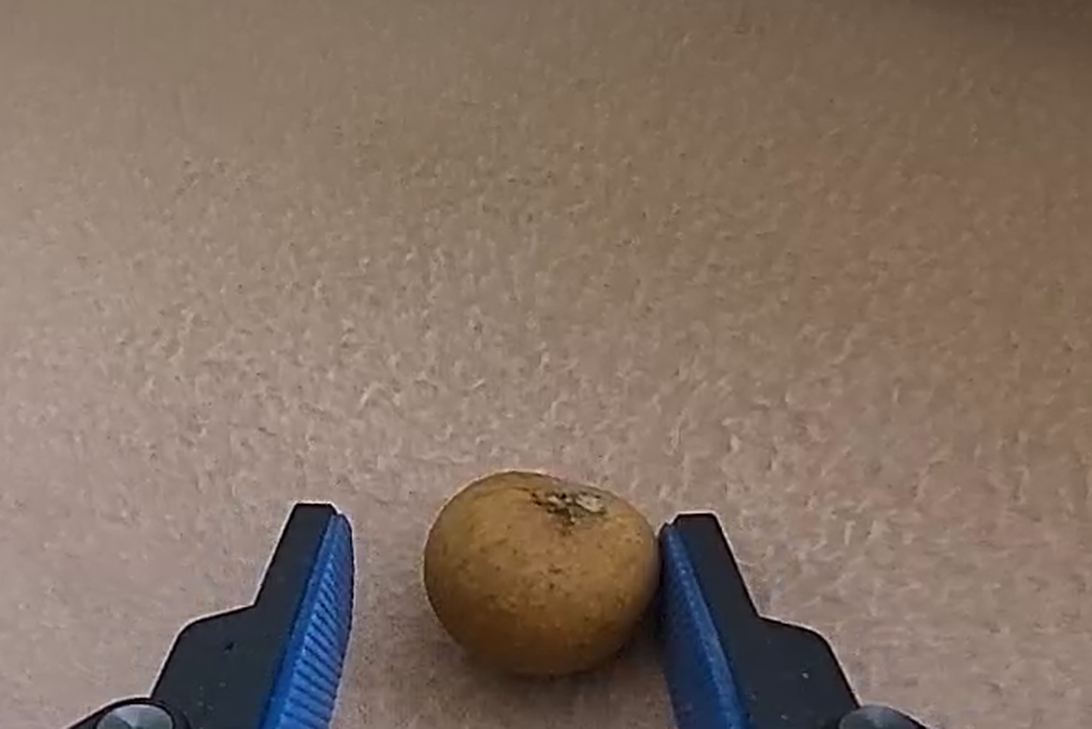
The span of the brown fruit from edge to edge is 0.03 m.
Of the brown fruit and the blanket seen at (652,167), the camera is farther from the blanket.
